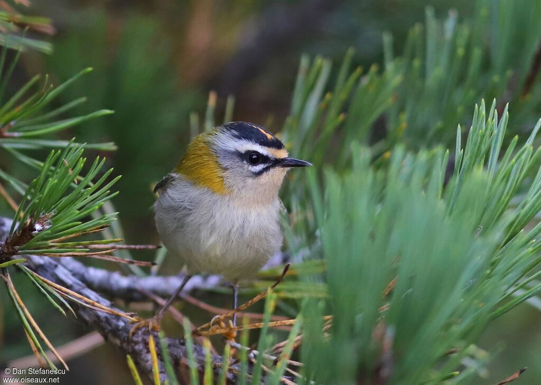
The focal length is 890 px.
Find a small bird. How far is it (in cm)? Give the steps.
Pixel: (223, 204)
Opposite edges: (158, 327), (257, 127)
Apparent span = √((257 − 158)² + (327 − 127)²) = 223 px
True span ≈ 6.8 cm
Distance from the camera = focal length × true span / apparent span = 890 × 6.8 / 223 = 27.1 cm
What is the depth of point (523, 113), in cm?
24.0
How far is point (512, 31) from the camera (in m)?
0.242
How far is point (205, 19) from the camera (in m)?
0.313
